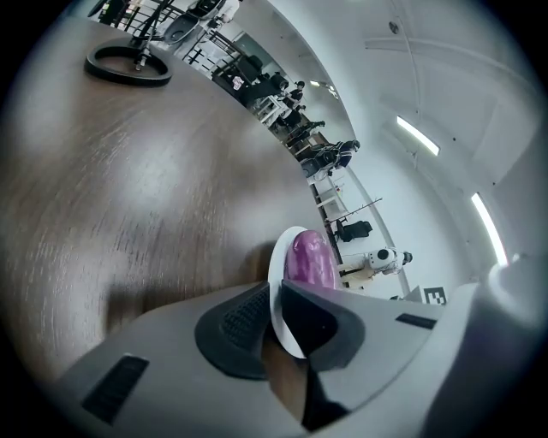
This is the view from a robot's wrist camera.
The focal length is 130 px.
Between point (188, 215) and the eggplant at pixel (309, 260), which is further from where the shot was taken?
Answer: eggplant at pixel (309, 260)
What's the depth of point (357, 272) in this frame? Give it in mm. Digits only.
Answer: 2339
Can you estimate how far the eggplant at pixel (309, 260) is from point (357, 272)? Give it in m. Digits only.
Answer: 2.985
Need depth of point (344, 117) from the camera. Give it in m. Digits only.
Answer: 3.204
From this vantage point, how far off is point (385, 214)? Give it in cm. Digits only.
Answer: 270.8
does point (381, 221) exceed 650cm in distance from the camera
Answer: no
